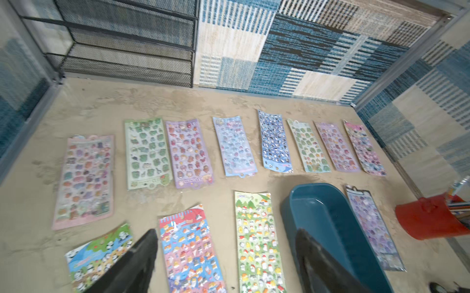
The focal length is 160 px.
**quick check: the pink fruit sheet @ <193, 173> left or right of the tool tip
(A) left
(B) right**
(A) left

**Which direction and how far sideways to align the fingertips with the panda sheet @ <90, 259>?
(A) right by 24 cm
(B) left by 24 cm**
(B) left by 24 cm

**Up or down relative to the camera picture to get the arm pointing at the panda sheet @ <90, 259>?
(A) up
(B) down**
(B) down

